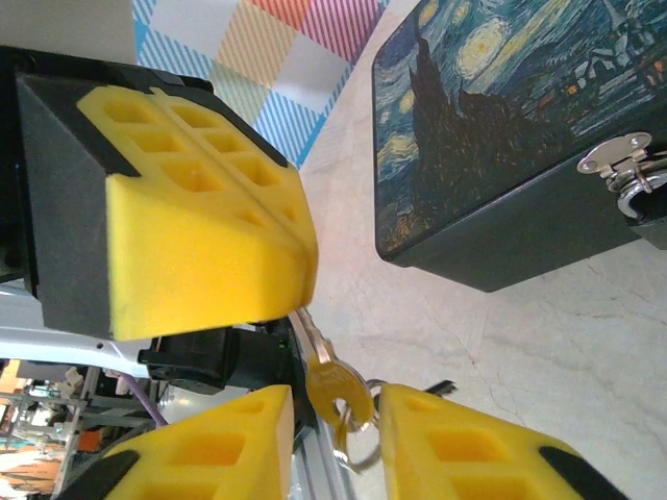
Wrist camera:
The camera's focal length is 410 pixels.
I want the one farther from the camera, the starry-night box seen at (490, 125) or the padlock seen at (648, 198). starry-night box
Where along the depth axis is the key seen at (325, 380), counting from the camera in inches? 3.3
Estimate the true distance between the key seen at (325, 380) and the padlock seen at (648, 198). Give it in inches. 6.0
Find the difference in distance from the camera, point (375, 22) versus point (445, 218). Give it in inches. 15.5
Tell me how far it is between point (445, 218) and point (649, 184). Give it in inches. 3.0
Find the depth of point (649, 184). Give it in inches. 5.8
